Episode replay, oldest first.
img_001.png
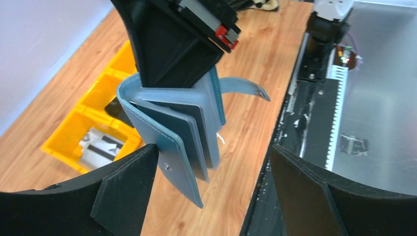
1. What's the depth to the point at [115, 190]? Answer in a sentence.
From the viewpoint of this photo, the point at [115, 190] is 8.7 cm away.
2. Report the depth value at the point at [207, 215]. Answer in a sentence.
The distance between the camera and the point at [207, 215] comes out to 43.7 cm.
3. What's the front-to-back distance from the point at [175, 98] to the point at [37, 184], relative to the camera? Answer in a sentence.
Relative to the camera, the point at [37, 184] is deeper than the point at [175, 98] by 36.7 cm.
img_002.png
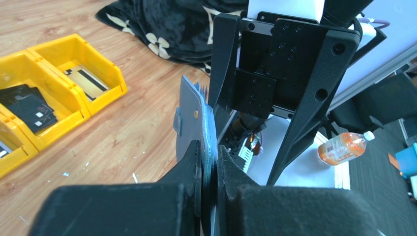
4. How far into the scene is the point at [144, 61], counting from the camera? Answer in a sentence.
From the lens, the point at [144, 61] is about 69.0 cm away.
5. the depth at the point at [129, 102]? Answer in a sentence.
The point at [129, 102] is at a depth of 58.3 cm.
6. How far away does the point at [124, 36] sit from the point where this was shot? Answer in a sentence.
The range from the camera to the point at [124, 36] is 70.6 cm.
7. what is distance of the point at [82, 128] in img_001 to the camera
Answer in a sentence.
From where the picture was taken, the point at [82, 128] in img_001 is about 54.4 cm away.
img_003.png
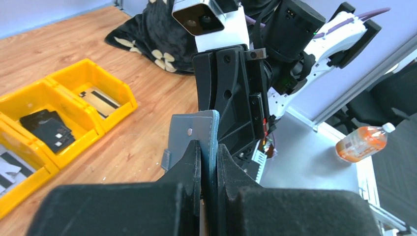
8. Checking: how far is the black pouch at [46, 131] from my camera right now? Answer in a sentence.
The camera is separated from the black pouch at [46, 131] by 47.7 cm.
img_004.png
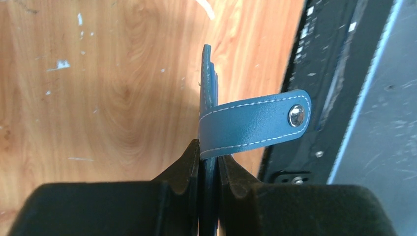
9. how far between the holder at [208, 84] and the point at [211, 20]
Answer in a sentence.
The segment joining the holder at [208, 84] and the point at [211, 20] has a length of 11.9 cm.
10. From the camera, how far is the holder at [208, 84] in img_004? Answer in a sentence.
The distance between the lens and the holder at [208, 84] in img_004 is 11.6 cm.
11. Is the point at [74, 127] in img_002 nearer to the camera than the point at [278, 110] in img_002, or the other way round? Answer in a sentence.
The nearer to the camera, of the point at [278, 110] in img_002 and the point at [74, 127] in img_002, is the point at [278, 110] in img_002.
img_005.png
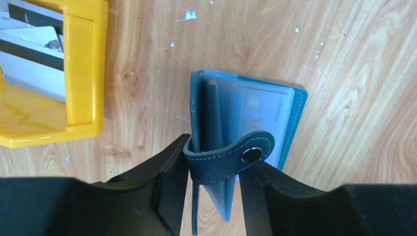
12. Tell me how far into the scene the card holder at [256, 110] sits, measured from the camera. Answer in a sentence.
The card holder at [256, 110] is at a depth of 18.3 cm.
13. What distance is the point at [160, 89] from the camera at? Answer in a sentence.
From the viewpoint of this photo, the point at [160, 89] is 20.3 cm away.
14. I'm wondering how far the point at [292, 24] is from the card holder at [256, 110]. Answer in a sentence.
The Euclidean distance from the card holder at [256, 110] to the point at [292, 24] measures 7.2 cm.
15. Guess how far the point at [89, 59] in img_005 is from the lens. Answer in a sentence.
The distance between the camera and the point at [89, 59] in img_005 comes out to 17.1 cm.
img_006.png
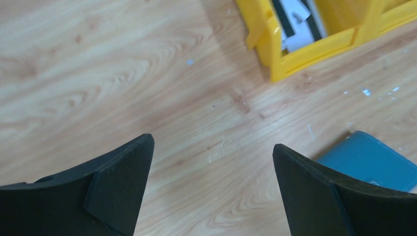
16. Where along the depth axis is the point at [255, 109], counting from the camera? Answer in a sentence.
The point at [255, 109] sits 26.3 cm from the camera.
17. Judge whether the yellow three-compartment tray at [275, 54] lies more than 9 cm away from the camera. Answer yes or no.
Yes.
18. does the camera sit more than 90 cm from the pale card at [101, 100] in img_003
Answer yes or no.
No.
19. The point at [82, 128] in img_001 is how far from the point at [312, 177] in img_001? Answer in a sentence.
The estimated distance from the point at [82, 128] in img_001 to the point at [312, 177] in img_001 is 59.1 cm.
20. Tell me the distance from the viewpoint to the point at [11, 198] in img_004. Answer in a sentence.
The point at [11, 198] in img_004 sits 20.7 cm from the camera.
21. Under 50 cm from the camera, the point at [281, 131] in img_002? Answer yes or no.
No.
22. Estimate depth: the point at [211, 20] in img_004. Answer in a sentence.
From where the picture was taken, the point at [211, 20] in img_004 is about 20.5 cm away.
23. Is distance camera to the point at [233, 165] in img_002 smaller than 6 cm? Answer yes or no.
No.
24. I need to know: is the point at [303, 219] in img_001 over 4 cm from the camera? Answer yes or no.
Yes.
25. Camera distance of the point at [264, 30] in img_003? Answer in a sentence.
The range from the camera to the point at [264, 30] in img_003 is 26.0 cm.
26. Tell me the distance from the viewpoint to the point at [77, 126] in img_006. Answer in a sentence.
The point at [77, 126] in img_006 appears at a camera distance of 24.8 cm.
